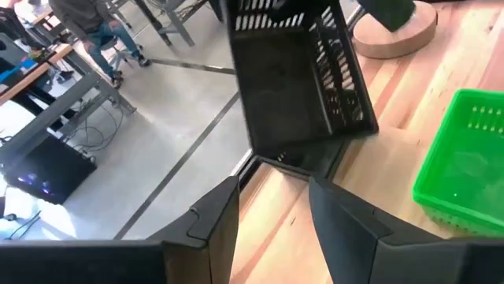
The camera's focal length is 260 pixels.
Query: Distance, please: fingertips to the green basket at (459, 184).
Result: I'd put it at 30.3cm.
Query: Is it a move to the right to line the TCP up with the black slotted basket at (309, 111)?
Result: yep
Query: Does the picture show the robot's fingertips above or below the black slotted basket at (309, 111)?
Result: The robot's fingertips appear below the black slotted basket at (309, 111) in the picture.
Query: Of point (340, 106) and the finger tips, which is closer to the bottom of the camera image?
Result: The finger tips are nearer the bottom of the camera image than point (340, 106).
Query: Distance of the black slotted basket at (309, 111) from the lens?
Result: That's 26.4cm.
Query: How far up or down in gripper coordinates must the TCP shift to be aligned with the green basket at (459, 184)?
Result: Go 9.1cm down.
